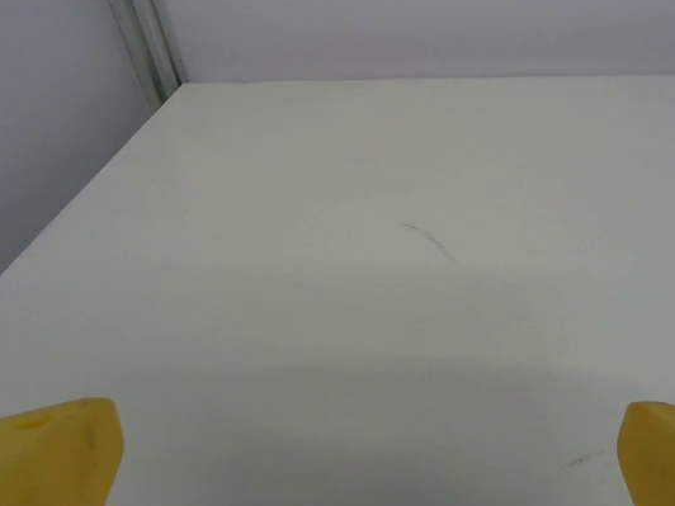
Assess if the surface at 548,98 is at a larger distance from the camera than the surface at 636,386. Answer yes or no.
Yes.
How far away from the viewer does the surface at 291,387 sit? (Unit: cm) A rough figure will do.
About 21 centimeters.
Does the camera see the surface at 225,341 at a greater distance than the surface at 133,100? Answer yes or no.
No.
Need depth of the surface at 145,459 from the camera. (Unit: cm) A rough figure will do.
About 19 centimeters.
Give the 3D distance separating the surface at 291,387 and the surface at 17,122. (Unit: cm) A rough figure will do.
About 30 centimeters.
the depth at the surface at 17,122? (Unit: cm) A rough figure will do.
About 37 centimeters.
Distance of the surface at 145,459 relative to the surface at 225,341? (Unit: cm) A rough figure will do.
About 6 centimeters.
